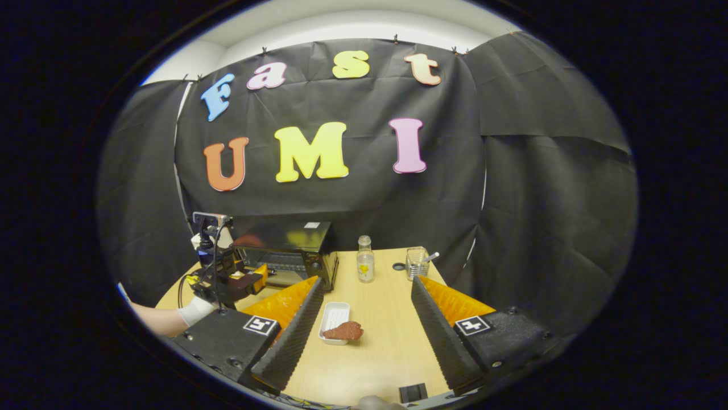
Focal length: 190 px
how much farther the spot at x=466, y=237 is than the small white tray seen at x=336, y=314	48.8 centimetres
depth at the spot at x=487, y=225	81.8 centimetres
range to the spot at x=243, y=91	62.1 centimetres
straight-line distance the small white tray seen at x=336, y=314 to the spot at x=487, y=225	86.3 centimetres
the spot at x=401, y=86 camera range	71.7 centimetres
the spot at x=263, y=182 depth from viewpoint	78.2 centimetres
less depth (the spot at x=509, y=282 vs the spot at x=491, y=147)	the spot at x=509, y=282
